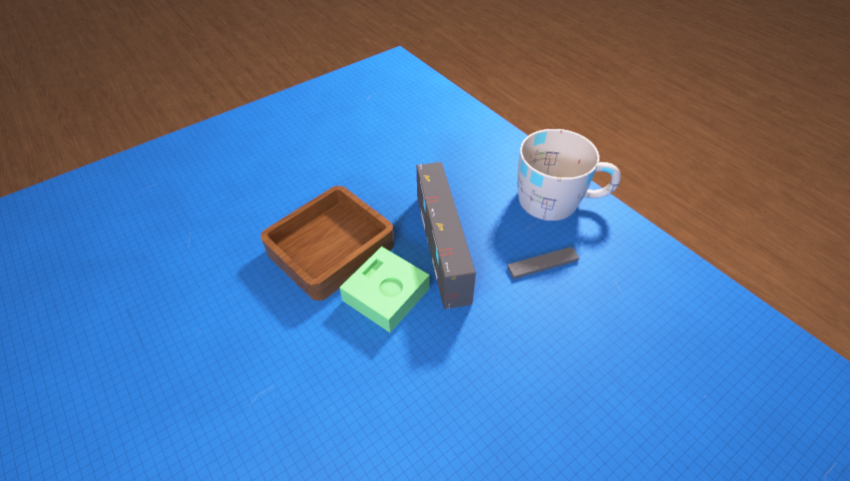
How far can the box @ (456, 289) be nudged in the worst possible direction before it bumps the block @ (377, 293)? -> ~0.4 in
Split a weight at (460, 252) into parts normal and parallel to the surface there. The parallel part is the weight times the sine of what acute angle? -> ~0 degrees
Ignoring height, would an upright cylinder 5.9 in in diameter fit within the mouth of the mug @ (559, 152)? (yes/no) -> no
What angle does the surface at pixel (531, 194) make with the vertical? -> ~6 degrees
